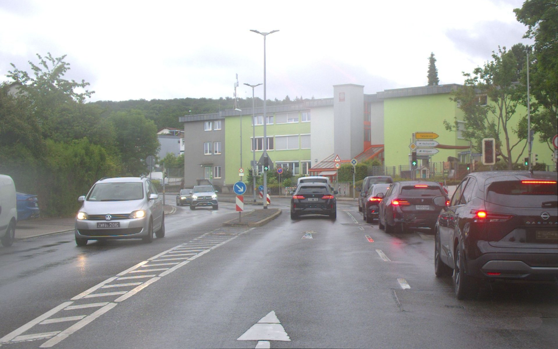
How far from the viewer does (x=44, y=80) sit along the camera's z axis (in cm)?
7345

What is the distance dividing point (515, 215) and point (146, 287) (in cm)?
483

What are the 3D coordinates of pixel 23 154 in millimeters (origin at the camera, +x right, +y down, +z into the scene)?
(-8968, -585, 35209)

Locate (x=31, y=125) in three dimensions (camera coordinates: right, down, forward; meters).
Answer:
(-8.98, -1.64, 36.40)

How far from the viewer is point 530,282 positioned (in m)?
11.3

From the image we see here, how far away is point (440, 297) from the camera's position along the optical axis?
1265cm

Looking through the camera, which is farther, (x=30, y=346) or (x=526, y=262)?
(x=526, y=262)

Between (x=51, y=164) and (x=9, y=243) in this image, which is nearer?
(x=9, y=243)

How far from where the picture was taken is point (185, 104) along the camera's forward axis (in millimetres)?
32216

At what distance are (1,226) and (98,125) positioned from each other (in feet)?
116

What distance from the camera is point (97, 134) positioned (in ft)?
185

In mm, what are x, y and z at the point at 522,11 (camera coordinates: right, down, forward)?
(9493, -6104, 38446)

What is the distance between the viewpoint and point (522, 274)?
1129 centimetres

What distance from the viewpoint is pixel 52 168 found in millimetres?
37927

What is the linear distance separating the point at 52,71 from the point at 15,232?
173 feet

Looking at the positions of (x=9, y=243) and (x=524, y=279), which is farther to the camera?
(x=9, y=243)

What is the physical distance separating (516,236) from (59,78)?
215 feet

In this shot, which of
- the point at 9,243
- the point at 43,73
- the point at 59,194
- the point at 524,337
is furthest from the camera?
the point at 43,73

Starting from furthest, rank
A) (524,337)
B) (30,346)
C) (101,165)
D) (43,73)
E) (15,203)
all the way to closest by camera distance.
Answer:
(43,73) > (101,165) > (15,203) > (524,337) > (30,346)

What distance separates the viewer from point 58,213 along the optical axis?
40361 mm

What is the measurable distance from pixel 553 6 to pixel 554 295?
23.6 meters

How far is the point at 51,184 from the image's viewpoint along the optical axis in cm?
3867

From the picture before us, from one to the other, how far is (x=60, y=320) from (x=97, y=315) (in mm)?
400
